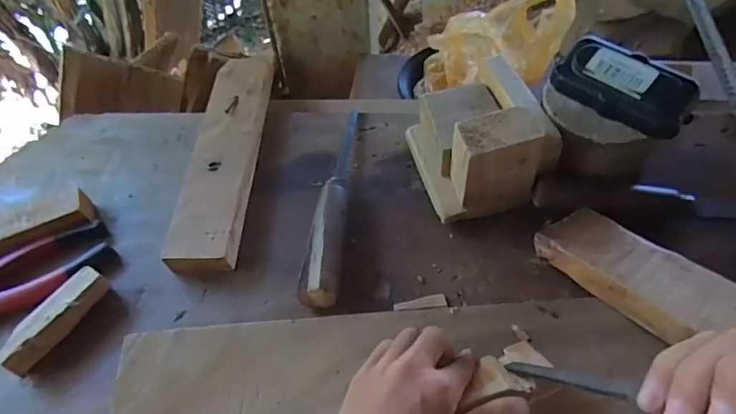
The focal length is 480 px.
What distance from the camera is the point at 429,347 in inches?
11.35

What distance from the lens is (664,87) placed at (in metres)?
0.36

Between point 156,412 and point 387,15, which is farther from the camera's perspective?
point 387,15

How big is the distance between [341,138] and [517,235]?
0.21 metres

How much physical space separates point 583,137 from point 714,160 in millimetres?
164

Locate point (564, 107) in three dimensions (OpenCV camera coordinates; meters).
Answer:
(0.170, -0.086, 0.411)

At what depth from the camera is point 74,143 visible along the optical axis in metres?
0.54

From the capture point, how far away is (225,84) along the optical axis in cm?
54.6

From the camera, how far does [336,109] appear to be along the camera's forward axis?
54.7cm

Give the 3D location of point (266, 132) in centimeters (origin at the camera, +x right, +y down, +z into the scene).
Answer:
(-11.1, -8.2, 51.9)

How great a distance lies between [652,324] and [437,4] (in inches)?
86.36

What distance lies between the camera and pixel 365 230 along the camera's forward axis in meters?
0.44

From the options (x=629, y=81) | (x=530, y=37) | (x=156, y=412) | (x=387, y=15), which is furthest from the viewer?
(x=387, y=15)

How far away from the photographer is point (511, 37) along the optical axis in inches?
20.59

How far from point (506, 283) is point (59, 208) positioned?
418 millimetres

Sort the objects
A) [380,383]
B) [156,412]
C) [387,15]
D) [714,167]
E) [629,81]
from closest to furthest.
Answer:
[380,383] < [156,412] < [629,81] < [714,167] < [387,15]

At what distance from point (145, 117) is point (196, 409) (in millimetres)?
358

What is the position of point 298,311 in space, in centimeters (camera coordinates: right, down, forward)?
(-5.7, 8.6, 39.4)

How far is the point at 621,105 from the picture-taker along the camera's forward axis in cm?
38.1

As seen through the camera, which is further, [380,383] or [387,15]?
[387,15]

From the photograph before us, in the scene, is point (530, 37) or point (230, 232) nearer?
point (230, 232)

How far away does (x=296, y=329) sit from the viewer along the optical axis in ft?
1.20

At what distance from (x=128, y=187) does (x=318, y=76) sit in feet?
1.36
